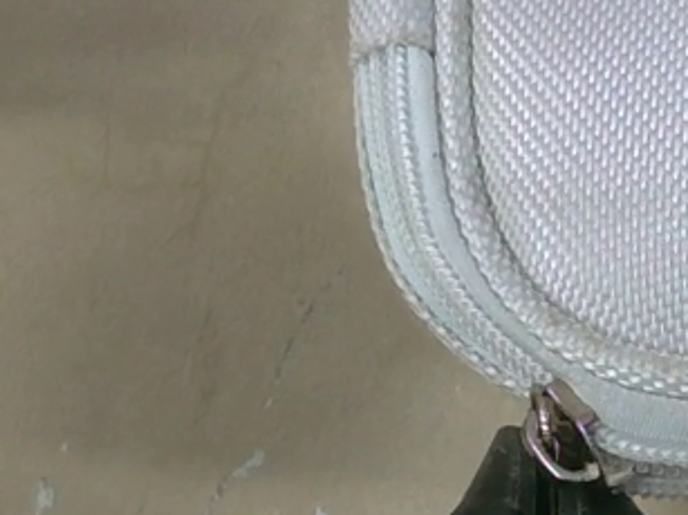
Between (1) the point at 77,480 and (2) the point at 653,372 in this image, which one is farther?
(1) the point at 77,480

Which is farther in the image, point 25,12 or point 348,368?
point 25,12

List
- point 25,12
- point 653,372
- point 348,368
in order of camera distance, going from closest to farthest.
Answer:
point 653,372 → point 348,368 → point 25,12

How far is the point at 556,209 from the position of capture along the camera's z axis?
0.11m

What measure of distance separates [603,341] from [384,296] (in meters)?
0.11

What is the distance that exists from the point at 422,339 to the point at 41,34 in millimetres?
125

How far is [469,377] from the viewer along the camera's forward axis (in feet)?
0.67

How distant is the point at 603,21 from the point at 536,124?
15 millimetres

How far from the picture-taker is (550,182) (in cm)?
11.5

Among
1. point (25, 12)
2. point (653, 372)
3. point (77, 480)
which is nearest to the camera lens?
point (653, 372)

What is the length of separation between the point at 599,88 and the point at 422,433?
110 millimetres

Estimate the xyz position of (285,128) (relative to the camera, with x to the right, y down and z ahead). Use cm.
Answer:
(-1.2, -2.9, 23.2)

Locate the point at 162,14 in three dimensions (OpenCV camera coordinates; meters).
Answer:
(-0.041, -0.057, 0.251)

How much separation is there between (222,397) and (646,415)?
0.14 m

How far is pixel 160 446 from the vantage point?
0.765 feet

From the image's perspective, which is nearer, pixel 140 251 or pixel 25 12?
pixel 140 251

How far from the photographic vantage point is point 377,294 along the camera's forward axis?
216 mm

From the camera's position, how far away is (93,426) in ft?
0.79

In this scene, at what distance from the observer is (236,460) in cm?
22.5

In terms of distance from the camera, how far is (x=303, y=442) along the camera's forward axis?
0.22m

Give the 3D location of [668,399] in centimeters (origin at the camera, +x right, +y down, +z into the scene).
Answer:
(3.5, 1.5, 10.2)

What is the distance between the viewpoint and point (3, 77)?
0.876 feet

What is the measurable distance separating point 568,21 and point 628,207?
25 millimetres
